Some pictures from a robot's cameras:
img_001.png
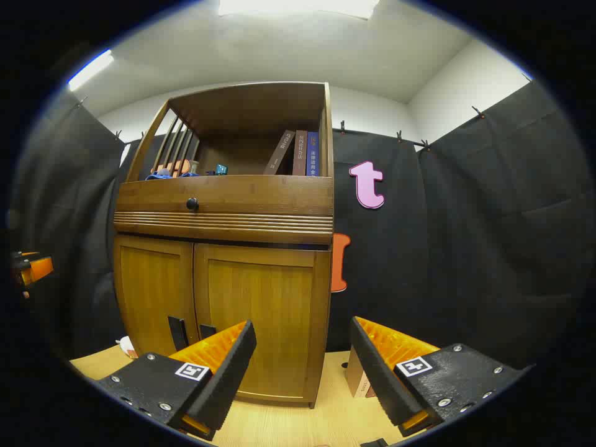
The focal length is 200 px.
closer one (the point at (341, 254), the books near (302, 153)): The books near (302, 153).
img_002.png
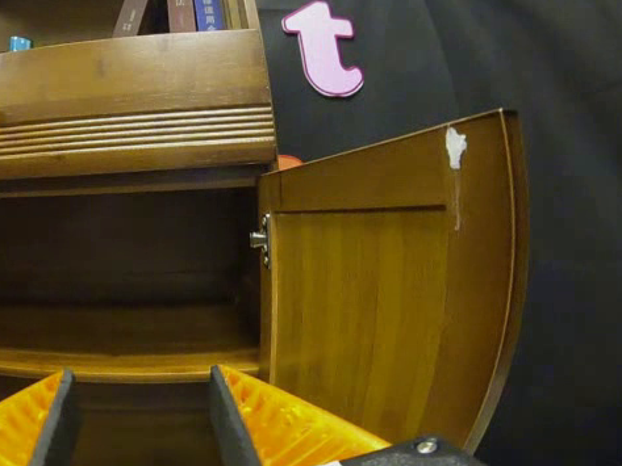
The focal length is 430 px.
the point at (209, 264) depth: 78.7 cm.
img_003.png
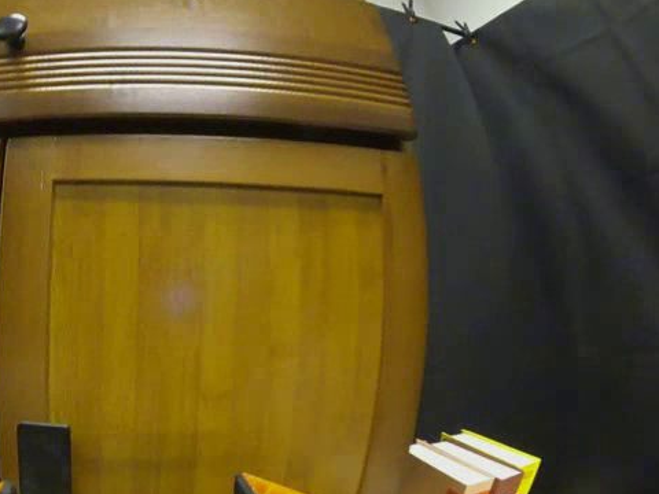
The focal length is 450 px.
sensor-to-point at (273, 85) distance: 29.2 cm.
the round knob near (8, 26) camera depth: 21.3 cm.
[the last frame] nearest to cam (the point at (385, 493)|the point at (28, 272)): The point at (28, 272).
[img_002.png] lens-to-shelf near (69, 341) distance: 49.3 cm.
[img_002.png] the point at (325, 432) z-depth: 11.1 cm.
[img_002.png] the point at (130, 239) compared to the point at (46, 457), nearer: The point at (46, 457).
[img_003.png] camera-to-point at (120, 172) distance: 25.4 cm.
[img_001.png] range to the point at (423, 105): 161.4 cm.
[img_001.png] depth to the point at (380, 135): 117.1 cm.
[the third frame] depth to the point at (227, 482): 26.0 cm.
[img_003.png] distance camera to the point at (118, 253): 25.2 cm.
